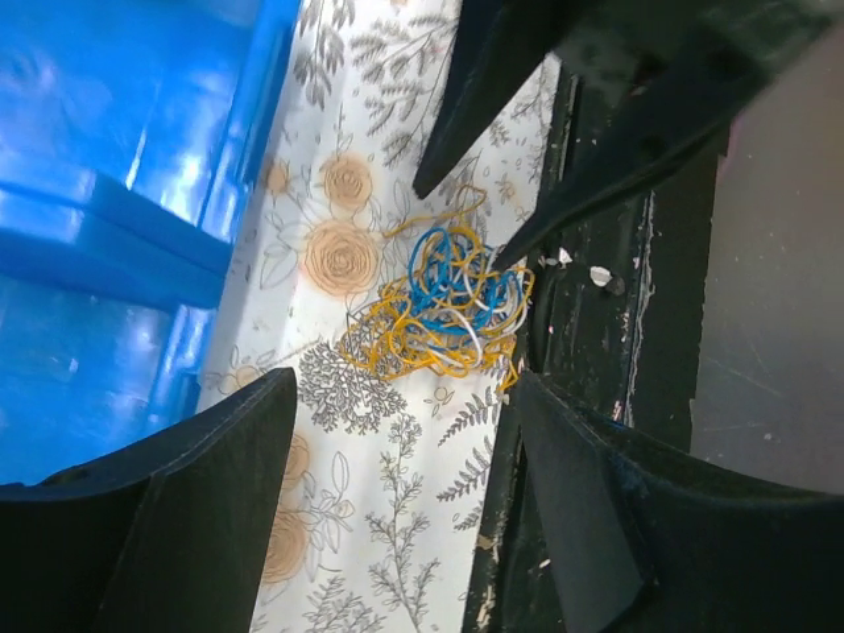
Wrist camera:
What is the current distance between the fingertips and the blue bin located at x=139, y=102, in mm?
Answer:
203 mm
